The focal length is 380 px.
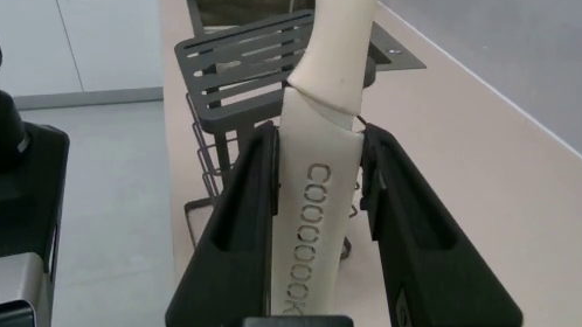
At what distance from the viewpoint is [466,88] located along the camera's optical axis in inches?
24.32

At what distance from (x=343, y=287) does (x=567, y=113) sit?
1.532ft

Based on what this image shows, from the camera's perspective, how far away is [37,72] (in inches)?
58.67

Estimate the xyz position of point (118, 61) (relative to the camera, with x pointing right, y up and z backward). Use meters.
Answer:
(-0.709, 0.421, -1.546)

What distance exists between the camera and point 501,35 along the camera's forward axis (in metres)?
0.685

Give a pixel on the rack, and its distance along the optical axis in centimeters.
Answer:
[255,53], 27.1 centimeters

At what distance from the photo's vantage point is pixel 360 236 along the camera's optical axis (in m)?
0.410

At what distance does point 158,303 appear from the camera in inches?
43.71

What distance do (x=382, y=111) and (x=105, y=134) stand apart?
1390 millimetres

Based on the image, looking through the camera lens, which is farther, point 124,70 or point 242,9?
point 124,70

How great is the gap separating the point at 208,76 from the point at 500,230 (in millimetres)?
349

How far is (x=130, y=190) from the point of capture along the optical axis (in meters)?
1.400

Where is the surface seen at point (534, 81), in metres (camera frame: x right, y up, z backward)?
(0.408, 0.138, -0.624)

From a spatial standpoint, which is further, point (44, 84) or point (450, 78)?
point (44, 84)

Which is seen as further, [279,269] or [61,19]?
[61,19]

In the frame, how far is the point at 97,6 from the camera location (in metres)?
1.380

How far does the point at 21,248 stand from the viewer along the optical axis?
0.348 m
